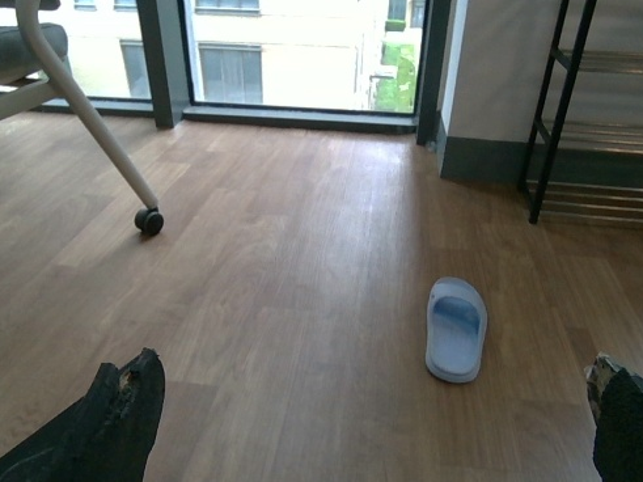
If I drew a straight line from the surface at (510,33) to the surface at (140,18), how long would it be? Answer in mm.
1052
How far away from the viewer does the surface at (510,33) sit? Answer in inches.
47.1
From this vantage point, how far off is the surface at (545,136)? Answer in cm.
122.7
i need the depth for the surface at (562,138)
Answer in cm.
129.7
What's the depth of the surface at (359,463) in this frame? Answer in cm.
64.1
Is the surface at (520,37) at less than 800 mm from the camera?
no
